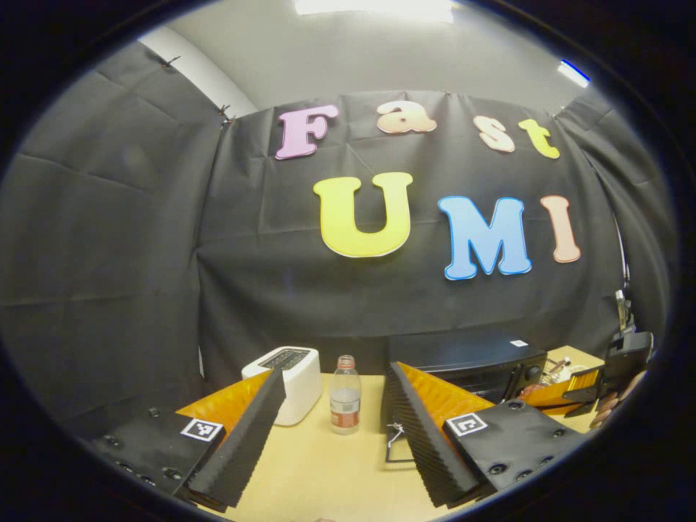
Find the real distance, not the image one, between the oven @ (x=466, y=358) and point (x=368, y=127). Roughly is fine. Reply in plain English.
About 1027mm.
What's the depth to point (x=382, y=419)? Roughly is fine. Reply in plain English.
Depth: 382mm.
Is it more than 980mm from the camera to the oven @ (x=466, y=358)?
no
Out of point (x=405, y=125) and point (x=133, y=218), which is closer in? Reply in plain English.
Point (x=133, y=218) is the nearer one.
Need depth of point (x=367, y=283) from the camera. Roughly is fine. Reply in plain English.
772mm, roughly.
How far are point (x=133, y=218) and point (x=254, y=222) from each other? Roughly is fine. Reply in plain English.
About 479mm, straight-line.
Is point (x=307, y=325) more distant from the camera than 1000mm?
no
